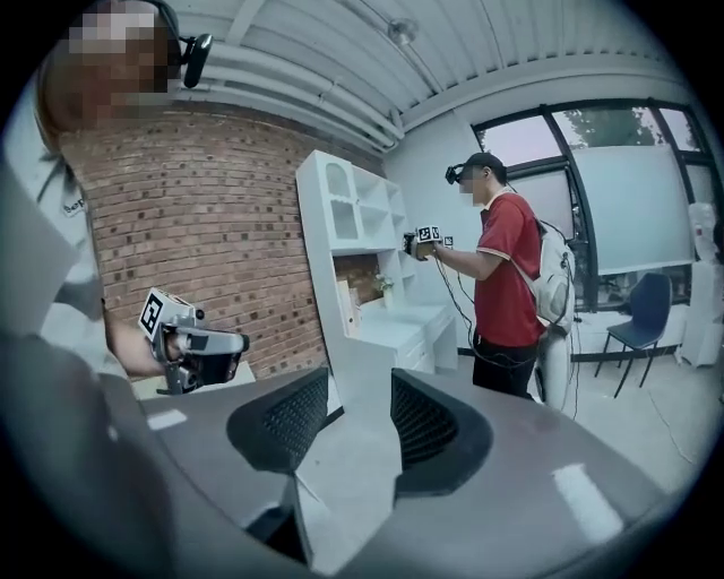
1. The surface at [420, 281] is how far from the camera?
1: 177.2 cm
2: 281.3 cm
1
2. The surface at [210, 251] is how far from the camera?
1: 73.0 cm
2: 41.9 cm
1
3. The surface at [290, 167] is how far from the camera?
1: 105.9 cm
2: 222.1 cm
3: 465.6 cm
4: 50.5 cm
1
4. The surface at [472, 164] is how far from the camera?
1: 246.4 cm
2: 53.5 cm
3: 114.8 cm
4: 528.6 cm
2
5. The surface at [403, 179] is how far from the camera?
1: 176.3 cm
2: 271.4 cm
1
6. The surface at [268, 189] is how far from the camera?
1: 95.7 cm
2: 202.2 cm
1
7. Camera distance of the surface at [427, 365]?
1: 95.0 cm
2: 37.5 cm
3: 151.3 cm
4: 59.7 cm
1
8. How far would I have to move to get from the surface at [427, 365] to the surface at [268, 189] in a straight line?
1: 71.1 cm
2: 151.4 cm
2
